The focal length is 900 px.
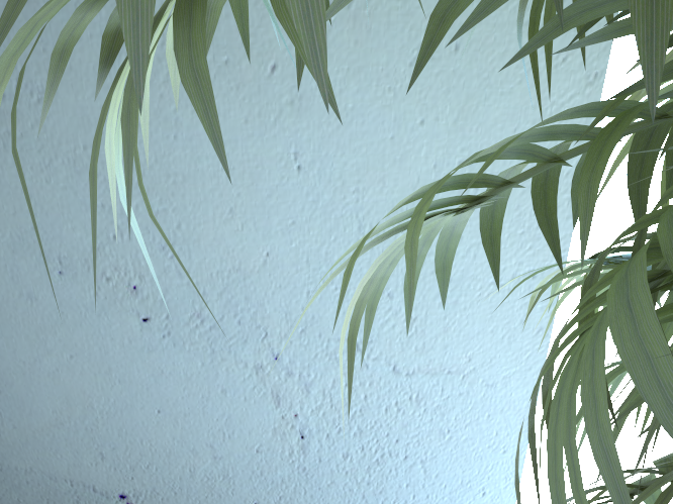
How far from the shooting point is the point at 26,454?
175 centimetres

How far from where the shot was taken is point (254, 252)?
4.83 ft

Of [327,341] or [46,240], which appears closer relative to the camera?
[46,240]

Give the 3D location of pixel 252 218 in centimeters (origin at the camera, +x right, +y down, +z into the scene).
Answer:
(-13, -5, 143)

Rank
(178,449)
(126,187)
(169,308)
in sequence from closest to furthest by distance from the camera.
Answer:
(126,187), (169,308), (178,449)

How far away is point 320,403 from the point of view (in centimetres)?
168

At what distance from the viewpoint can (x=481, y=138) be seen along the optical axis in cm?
135

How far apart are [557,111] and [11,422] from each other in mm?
1139

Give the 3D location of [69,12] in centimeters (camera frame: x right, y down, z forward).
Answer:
(-37, -33, 123)

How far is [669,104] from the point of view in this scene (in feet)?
1.32

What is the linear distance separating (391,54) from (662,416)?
112cm

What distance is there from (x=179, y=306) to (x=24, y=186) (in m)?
1.36

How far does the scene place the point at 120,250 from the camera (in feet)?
4.81

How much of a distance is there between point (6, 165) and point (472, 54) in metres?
0.72

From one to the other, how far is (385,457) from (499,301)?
0.43m

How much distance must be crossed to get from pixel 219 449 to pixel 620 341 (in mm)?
1605

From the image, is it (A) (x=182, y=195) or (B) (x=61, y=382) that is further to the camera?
(B) (x=61, y=382)

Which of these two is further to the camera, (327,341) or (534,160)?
(327,341)

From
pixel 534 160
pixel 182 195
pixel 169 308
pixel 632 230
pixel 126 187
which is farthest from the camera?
pixel 169 308

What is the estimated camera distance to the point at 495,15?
1239mm

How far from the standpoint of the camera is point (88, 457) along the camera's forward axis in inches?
69.1

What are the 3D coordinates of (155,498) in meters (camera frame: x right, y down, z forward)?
(-0.37, 0.50, 1.83)

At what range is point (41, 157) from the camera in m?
1.36
